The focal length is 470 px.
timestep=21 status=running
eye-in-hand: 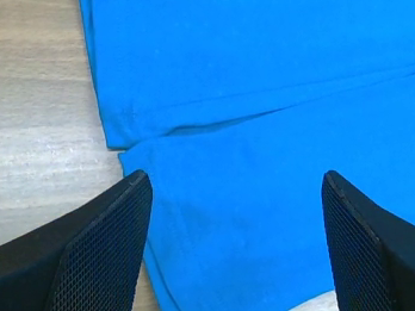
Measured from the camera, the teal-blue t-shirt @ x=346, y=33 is 299 mm away.
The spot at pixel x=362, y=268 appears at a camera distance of 95 mm.
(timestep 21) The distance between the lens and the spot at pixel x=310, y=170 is 286 mm.
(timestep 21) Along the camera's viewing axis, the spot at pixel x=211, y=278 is 268 mm out.
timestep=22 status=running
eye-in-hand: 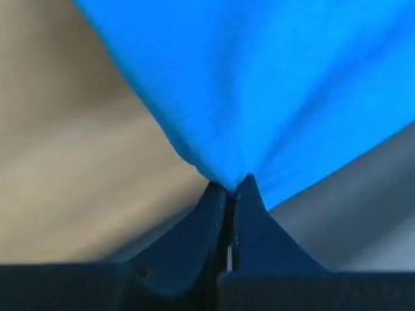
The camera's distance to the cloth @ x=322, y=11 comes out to 190 mm.
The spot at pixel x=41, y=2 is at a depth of 166 mm.
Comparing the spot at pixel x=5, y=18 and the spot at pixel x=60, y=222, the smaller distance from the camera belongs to the spot at pixel x=5, y=18.
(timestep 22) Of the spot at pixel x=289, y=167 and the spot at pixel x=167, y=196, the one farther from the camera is the spot at pixel x=167, y=196.
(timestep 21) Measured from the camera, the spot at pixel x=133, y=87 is 269 mm away.
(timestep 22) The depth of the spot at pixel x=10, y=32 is 167 mm.
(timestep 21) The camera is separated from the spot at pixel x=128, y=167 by 264 mm.
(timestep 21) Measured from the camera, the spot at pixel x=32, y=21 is 266 mm away.
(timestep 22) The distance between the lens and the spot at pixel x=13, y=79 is 176 mm.
